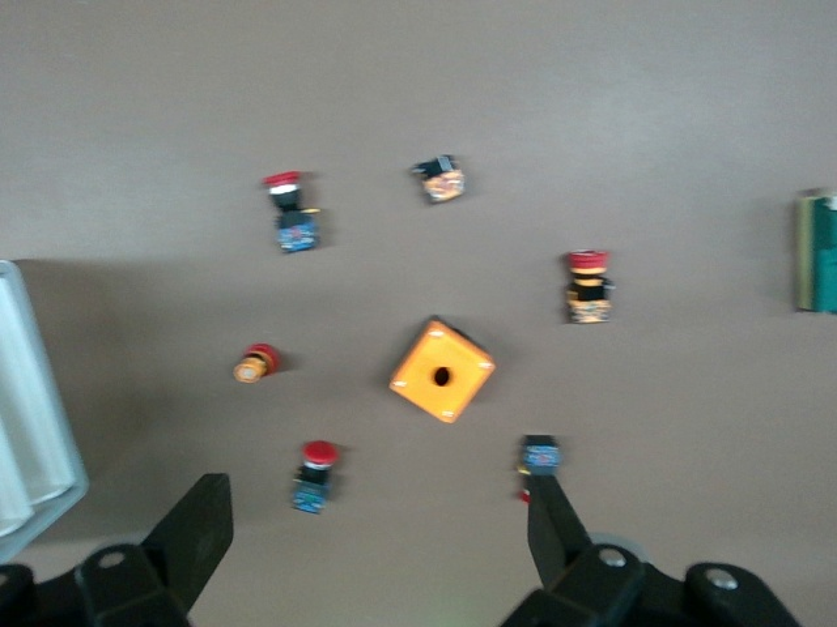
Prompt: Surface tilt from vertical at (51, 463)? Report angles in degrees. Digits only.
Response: 46

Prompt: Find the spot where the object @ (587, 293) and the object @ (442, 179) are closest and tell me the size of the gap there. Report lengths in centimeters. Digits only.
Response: 12.8

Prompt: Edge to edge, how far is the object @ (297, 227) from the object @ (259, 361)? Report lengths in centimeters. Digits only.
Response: 11.6

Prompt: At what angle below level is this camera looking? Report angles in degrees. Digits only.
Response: 77

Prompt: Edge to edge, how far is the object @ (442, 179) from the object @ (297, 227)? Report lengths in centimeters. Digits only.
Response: 10.3

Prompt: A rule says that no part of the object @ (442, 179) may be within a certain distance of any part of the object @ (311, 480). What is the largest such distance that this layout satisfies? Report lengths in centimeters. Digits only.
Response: 29.7

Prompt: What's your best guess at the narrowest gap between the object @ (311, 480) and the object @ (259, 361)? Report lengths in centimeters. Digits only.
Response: 9.2

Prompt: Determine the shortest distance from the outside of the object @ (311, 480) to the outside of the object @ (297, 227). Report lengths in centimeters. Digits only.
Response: 22.0

